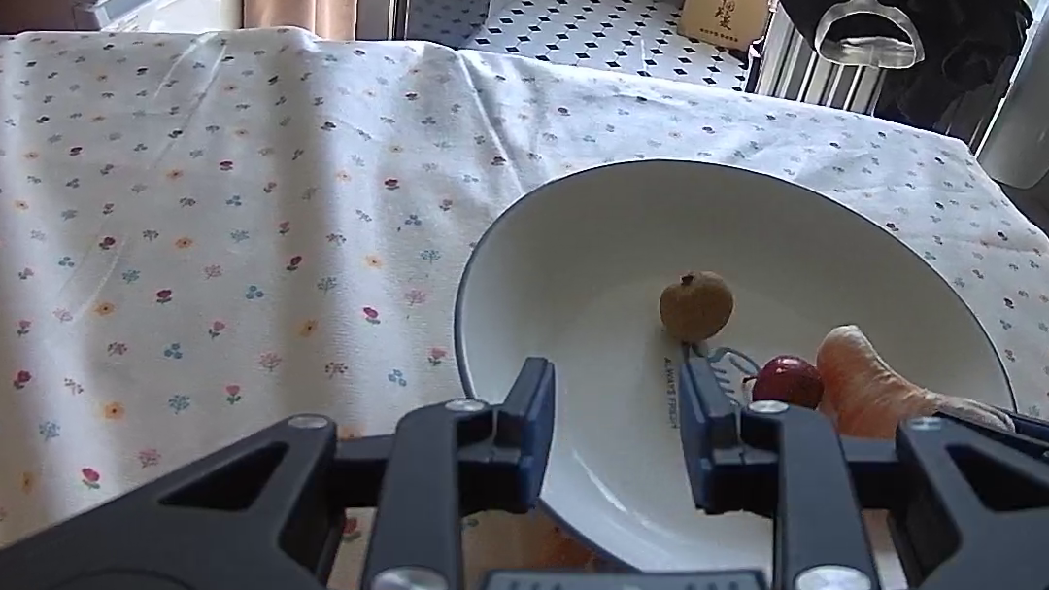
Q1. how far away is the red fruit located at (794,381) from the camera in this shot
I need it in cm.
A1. I'd estimate 24.2 centimetres.

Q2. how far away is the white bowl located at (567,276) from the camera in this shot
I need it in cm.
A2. I'd estimate 27.1 centimetres.

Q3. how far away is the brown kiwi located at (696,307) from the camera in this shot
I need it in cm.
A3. I'd estimate 26.6 centimetres.

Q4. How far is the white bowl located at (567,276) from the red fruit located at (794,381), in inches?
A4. Straight line: 3.6 inches.

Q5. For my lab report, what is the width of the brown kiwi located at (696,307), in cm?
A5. Just about 2.8 centimetres.

